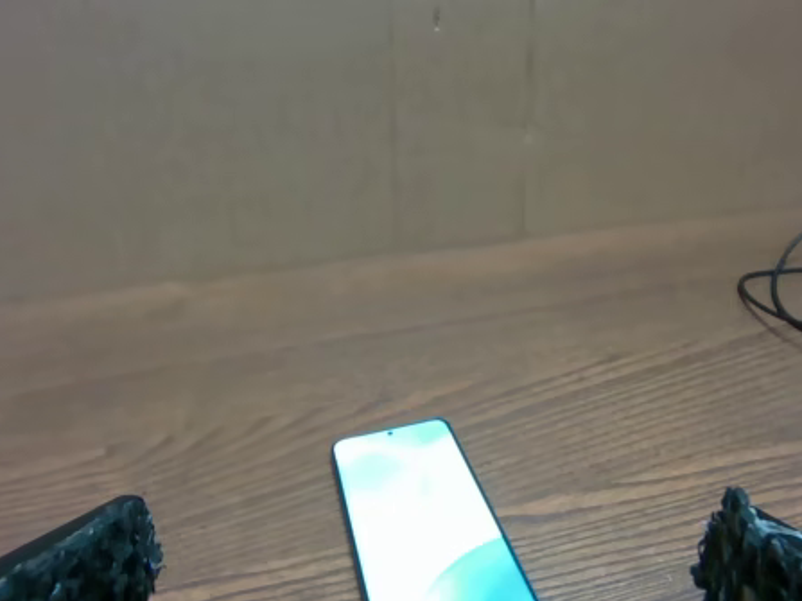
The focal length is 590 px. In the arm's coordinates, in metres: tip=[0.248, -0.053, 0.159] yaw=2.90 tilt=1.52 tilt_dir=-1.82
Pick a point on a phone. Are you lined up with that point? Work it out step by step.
Phone: pixel (449, 594)
Spot straight below the gripper: below the picture
Offset right in the picture ≈ 0.006 m
Offset up in the picture ≈ 0.106 m
Picture right, in the arm's axes = (cos(yaw), sin(yaw)) = (cos(2.90), sin(2.90)) = (-0.971, 0.239)
Picture up, in the arm's axes = (-sin(yaw), cos(yaw)) = (-0.239, -0.971)
Move = offset right × picture right + offset up × picture up = 0.006 × (-0.971, 0.239) + 0.106 × (-0.239, -0.971) = (-0.031, -0.101) m
New position = tip + move = (0.248, -0.053) + (-0.031, -0.101) = (0.217, -0.154) m
Length of the move = √((-0.031)² + (-0.101)²) = 0.106 m
Lined up (within 0.02 m)? 0.106 ≥ 0.02, so no
